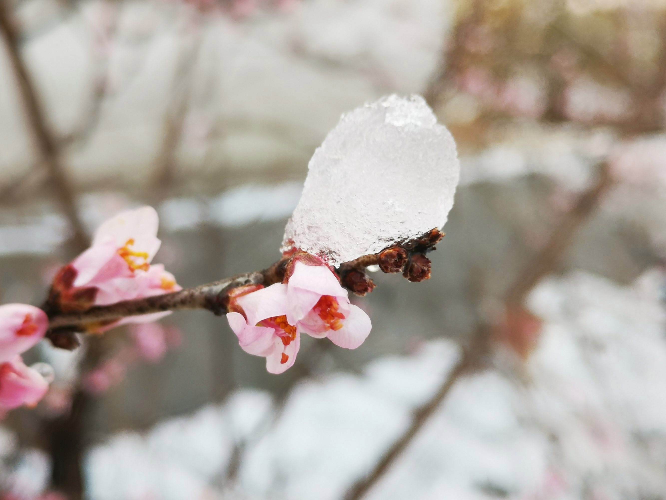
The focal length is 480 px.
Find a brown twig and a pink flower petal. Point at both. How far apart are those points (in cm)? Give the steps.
Brown twig: at (223, 289), depth ≈ 6.0 cm
Pink flower petal: at (132, 230), depth ≈ 7.2 cm
Offset across the image ≈ 1.8 cm
Depth offset = 7.2 − 6.0 = 1.2 cm
Distance = √(offset across the image² + depth offset²) = √(1.8² + 1.2²) = 2.2 cm
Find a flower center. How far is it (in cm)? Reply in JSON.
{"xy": [281, 331], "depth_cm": 6.0}
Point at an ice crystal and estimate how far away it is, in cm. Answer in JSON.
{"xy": [375, 182], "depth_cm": 5.9}
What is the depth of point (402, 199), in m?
0.059
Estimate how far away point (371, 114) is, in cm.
6.1
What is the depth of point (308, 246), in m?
0.060
